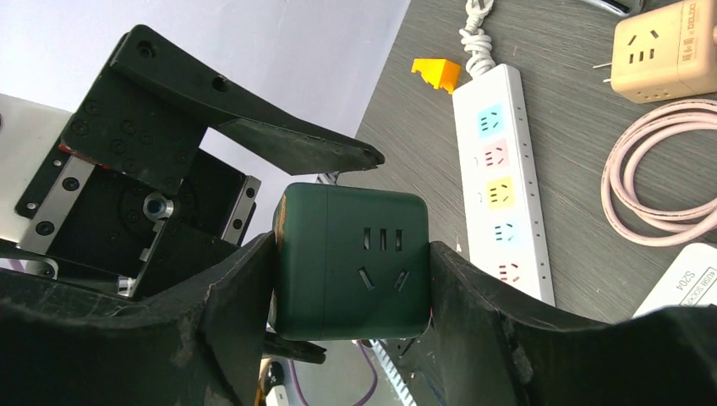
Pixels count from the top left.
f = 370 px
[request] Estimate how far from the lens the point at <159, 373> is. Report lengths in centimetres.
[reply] It's 6 cm away.
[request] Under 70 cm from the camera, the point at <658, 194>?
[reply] Yes
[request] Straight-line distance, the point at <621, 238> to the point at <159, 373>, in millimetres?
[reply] That's roughly 370 mm.
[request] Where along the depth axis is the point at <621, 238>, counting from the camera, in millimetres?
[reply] The depth is 320 mm.
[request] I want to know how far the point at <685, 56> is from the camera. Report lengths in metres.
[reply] 0.25 m.
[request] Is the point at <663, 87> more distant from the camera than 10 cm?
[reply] Yes
